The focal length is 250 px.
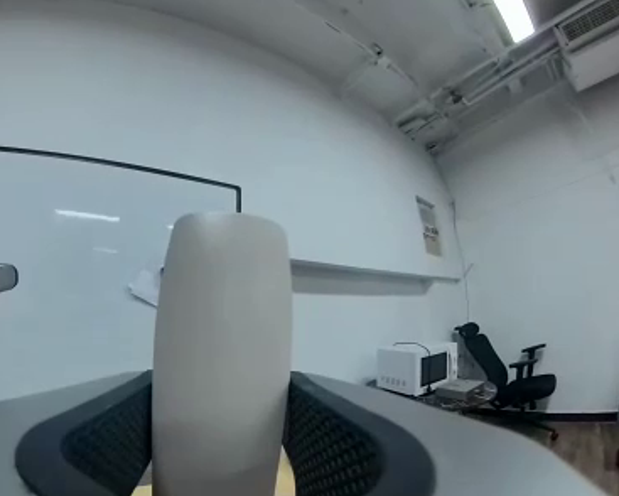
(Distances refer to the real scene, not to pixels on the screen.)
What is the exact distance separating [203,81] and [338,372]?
196.8 centimetres

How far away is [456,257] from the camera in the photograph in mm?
2861

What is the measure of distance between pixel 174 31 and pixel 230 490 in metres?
2.161

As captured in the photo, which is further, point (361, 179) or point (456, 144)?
point (456, 144)

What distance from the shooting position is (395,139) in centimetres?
271.4

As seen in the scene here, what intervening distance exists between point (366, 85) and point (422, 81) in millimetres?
649

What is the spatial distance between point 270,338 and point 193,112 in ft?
4.785

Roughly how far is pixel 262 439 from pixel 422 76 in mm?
3184

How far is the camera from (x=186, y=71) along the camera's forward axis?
123.4 cm

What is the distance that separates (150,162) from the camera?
3.115 feet

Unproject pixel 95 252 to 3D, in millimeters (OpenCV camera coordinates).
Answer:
(-664, 9, 616)

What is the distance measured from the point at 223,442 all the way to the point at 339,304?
1679 mm

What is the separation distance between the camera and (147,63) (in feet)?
3.493

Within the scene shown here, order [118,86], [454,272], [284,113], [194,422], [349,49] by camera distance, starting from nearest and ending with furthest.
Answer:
[194,422], [118,86], [284,113], [349,49], [454,272]

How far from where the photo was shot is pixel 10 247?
43.0cm

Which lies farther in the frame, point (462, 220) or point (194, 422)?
point (462, 220)

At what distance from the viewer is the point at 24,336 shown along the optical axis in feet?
1.336

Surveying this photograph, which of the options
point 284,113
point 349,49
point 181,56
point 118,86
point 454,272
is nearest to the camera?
point 118,86

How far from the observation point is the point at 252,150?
4.516 ft

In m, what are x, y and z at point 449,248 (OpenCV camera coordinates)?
(1.518, 0.002, 2.784)

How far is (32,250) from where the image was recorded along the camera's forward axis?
47.8 cm

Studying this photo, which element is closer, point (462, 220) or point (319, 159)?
point (319, 159)

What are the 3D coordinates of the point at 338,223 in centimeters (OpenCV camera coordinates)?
(18.3, -15.5, 167.1)
